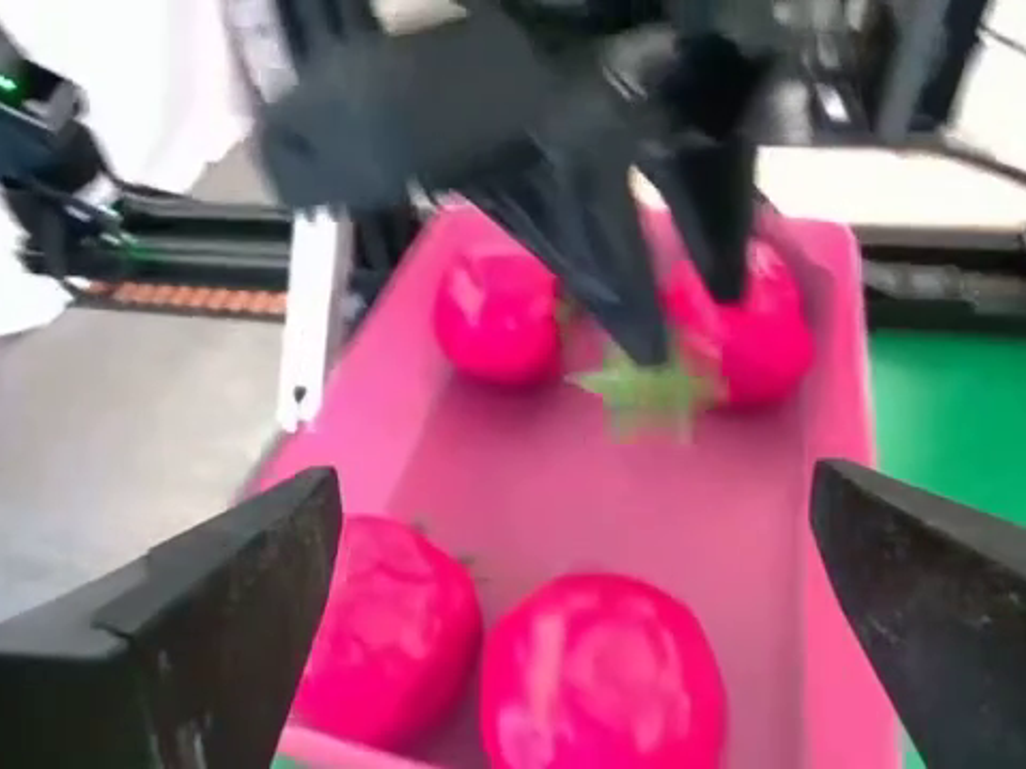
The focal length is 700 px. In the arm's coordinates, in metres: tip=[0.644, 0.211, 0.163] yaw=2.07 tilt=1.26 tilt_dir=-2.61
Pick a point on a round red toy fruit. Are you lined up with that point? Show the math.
Round red toy fruit: pixel (601, 684)
Going straight down, the gripper lands at: (587, 758)
Offset right in the image ≈ 0.005 m
Offset up in the image ≈ 0.017 m
Image right, in the arm's axes = (cos(yaw), sin(yaw)) = (cos(2.07), sin(2.07)) = (-0.479, 0.878)
Image up, in the arm's axes = (-sin(yaw), cos(yaw)) = (-0.878, -0.479)
Move = offset right × image right + offset up × image up = 0.005 × (-0.479, 0.878) + 0.017 × (-0.878, -0.479) = (-0.017, -0.004) m
Target = tip + move = (0.644, 0.211) + (-0.017, -0.004) = (0.627, 0.207) m
Length of the move = √((-0.017)² + (-0.004)²) = 0.017 m
Lined up (within 0.02 m)? 0.017 < 0.02, so yes
